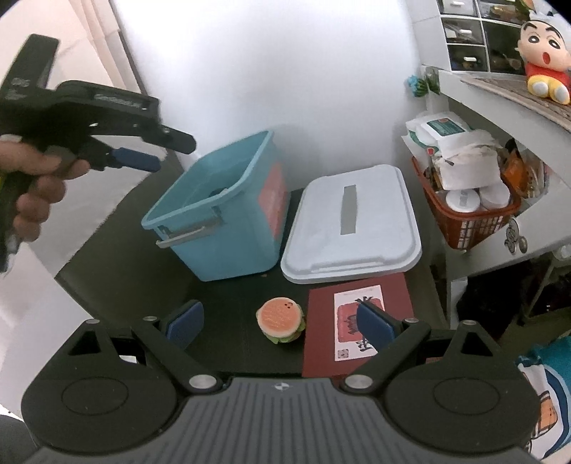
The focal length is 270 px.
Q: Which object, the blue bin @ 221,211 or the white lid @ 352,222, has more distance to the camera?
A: white lid
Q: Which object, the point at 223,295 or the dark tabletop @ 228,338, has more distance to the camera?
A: point at 223,295
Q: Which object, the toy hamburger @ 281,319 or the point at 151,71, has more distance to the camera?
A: point at 151,71
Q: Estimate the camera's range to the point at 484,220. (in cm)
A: 28.4
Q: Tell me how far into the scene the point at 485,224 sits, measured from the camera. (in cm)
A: 29.1
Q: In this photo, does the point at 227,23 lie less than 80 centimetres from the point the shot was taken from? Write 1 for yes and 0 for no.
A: 1
